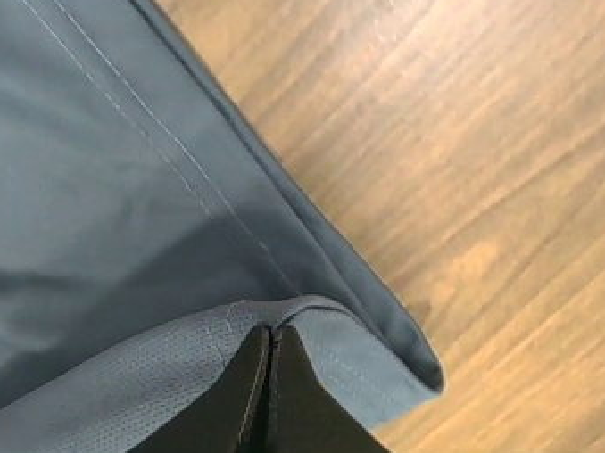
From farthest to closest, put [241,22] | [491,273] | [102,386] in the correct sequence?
[491,273] > [102,386] > [241,22]

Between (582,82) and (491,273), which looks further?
(491,273)

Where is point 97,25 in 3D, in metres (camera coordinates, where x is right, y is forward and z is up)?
(-0.053, 0.181, 0.051)

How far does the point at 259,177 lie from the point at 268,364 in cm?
9.0

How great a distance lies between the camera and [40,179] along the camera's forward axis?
198mm

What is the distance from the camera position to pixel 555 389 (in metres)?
0.254

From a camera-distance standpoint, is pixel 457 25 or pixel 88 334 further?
pixel 88 334

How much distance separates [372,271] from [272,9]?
0.085 m

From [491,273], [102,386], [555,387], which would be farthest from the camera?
[555,387]

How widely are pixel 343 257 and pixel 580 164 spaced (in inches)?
3.08

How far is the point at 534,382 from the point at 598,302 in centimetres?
3.8

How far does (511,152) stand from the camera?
8.31 inches

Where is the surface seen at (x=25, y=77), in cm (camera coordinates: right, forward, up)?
(-7.3, 18.5, 3.9)

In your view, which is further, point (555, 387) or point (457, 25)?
point (555, 387)

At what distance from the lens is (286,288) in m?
0.223

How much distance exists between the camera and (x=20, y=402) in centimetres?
22.3

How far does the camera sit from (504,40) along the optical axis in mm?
196

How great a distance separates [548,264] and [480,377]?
0.158 feet

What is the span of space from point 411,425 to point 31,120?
16.5cm

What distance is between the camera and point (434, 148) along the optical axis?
208mm

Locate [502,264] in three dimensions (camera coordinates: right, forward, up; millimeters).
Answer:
(65, 228, -13)

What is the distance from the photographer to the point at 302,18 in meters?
0.187

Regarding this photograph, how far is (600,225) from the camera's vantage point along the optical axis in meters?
0.226
